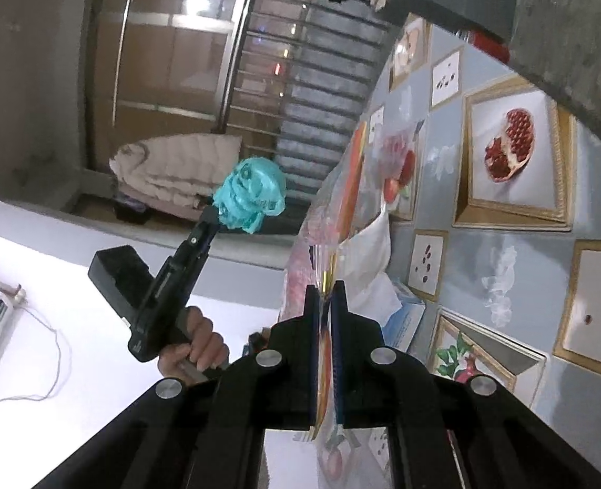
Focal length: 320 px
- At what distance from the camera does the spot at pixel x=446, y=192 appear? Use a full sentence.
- In camera coordinates, the spot at pixel x=446, y=192 has a depth of 20.8 cm.
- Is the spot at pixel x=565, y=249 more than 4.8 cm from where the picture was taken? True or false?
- True.
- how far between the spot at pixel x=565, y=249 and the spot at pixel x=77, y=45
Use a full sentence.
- The real-world distance between the spot at pixel x=565, y=249 and the spot at pixel x=77, y=45 is approximately 305.0 cm.
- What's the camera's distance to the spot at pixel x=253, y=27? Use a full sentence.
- The spot at pixel x=253, y=27 lies at roughly 189.6 cm from the camera.
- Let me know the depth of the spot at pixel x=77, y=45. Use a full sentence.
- The camera is separated from the spot at pixel x=77, y=45 by 179.8 cm.
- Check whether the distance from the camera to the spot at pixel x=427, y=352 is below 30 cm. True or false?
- True.
